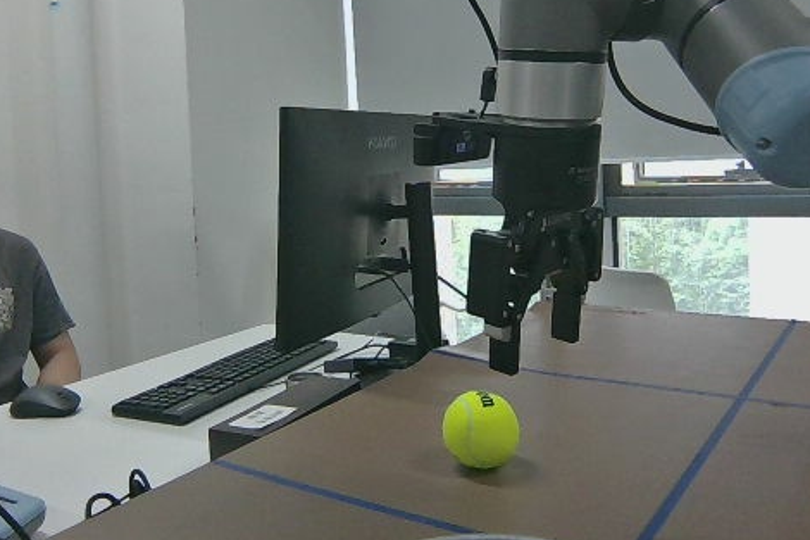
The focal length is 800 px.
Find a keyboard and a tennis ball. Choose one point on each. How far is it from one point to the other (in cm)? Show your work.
Keyboard: at (195, 392), depth ≈ 125.6 cm
Tennis ball: at (479, 418), depth ≈ 70.8 cm
Offset across the image ≈ 41.6 cm
Depth offset = 125.6 - 70.8 = 54.8 cm
Total distance = √(offset across the image² + depth offset²) = √(41.6² + 54.8²) = 68.8 cm
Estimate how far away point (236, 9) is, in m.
2.523
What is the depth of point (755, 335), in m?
1.117
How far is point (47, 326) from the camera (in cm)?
178.0
